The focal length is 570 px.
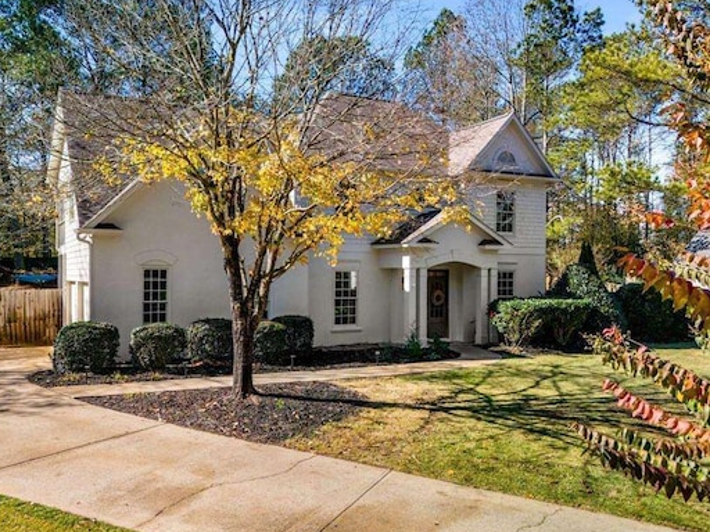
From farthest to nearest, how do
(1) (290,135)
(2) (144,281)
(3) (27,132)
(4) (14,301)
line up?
(4) (14,301) → (2) (144,281) → (3) (27,132) → (1) (290,135)

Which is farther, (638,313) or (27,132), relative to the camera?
(638,313)

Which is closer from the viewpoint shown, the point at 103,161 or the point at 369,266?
the point at 103,161

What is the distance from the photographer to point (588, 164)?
34.4 m

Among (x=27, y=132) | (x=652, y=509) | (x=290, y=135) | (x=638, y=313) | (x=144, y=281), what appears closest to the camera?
(x=652, y=509)

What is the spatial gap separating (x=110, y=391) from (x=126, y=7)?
6802 millimetres

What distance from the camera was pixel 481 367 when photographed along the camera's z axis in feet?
47.2

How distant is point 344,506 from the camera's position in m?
5.81

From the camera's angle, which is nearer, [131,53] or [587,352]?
[131,53]

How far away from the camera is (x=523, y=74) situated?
29517 mm

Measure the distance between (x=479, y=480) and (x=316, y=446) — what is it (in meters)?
2.27

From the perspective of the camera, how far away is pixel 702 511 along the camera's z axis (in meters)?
5.98

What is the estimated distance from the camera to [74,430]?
8.18 metres

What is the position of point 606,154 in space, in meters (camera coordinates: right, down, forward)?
(14.94, -6.62, 34.61)

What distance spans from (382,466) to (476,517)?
5.52 ft

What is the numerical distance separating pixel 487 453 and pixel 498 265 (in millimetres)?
12793

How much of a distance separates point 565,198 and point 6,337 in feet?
88.6

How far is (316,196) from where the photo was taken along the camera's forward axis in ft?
28.1

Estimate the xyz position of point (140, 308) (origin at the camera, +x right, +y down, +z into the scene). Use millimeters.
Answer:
(-5501, 1087, 14384)

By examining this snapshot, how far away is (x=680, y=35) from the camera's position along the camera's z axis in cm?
332

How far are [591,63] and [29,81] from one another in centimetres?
1844

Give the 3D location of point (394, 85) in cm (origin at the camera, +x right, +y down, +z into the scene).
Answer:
(67, -310, 988)

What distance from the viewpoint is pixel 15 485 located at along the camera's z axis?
6.02m
